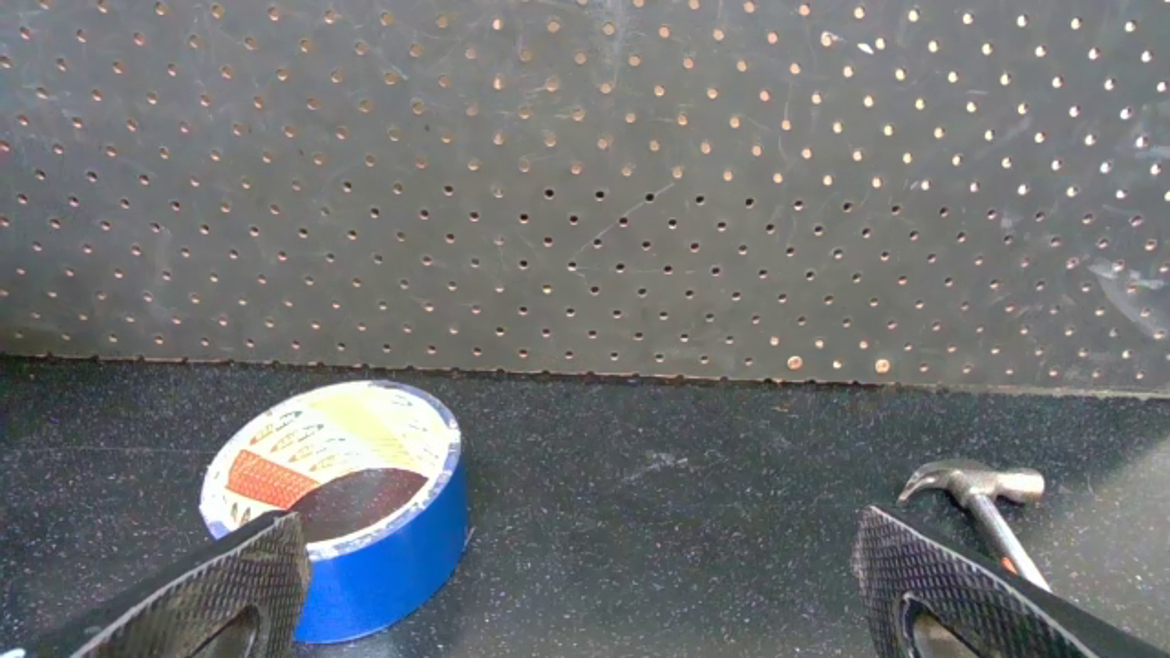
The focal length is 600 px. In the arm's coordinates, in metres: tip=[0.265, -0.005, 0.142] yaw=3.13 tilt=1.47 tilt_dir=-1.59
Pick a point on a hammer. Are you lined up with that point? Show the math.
Hammer: pixel (969, 477)
Where the gripper would land if it went straight down: below the image
Error right in the image ≈ 0.181 m
Error up in the image ≈ 0.127 m
Image right, in the arm's axes = (cos(yaw), sin(yaw)) = (cos(3.13), sin(3.13)) = (-1.000, 0.012)
Image up, in the arm's axes = (-sin(yaw), cos(yaw)) = (-0.012, -1.000)
Move = error right * image right + error up * image up = 0.181 * (-1.000, 0.012) + 0.127 * (-0.012, -1.000) = (-0.183, -0.125) m
Goal = tip + move = (0.265, -0.005) + (-0.183, -0.125) = (0.082, -0.130) m
Distance to move = sqrt((-0.183)^2 + (-0.125)^2) = 0.222 m
Lined up (within 0.02 m)? 0.222 >= 0.02, so no
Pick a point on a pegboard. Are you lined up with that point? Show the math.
Pegboard: pixel (701, 189)
Where the gripper would land if it went straight down: below the image
Error right in the image ≈ 0.056 m
Error up in the image ≈ 0.227 m
Image right, in the arm's axes = (cos(yaw), sin(yaw)) = (cos(3.13), sin(3.13)) = (-1.000, 0.012)
Image up, in the arm's axes = (-sin(yaw), cos(yaw)) = (-0.012, -1.000)
Move = error right * image right + error up * image up = 0.056 * (-1.000, 0.012) + 0.227 * (-0.012, -1.000) = (-0.059, -0.226) m
Goal = tip + move = (0.265, -0.005) + (-0.059, -0.226) = (0.206, -0.231) m
Distance to move = sqrt((-0.059)^2 + (-0.226)^2) = 0.234 m
Lined up (within 0.02 m)? 0.234 >= 0.02, so no
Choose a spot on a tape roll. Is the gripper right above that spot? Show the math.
Tape roll: pixel (348, 457)
Where the gripper would land if it went straight down: below the image
Error right in the image ≈ -0.103 m
Error up in the image ≈ 0.126 m
Image right, in the arm's axes = (cos(yaw), sin(yaw)) = (cos(3.13), sin(3.13)) = (-1.000, 0.012)
Image up, in the arm's axes = (-sin(yaw), cos(yaw)) = (-0.012, -1.000)
Move = error right * image right + error up * image up = -0.103 * (-1.000, 0.012) + 0.126 * (-0.012, -1.000) = (0.101, -0.127) m
Goal = tip + move = (0.265, -0.005) + (0.101, -0.127) = (0.366, -0.132) m
Distance to move = sqrt(0.101^2 + (-0.127)^2) = 0.162 m
Lined up (within 0.02 m)? 0.162 >= 0.02, so no
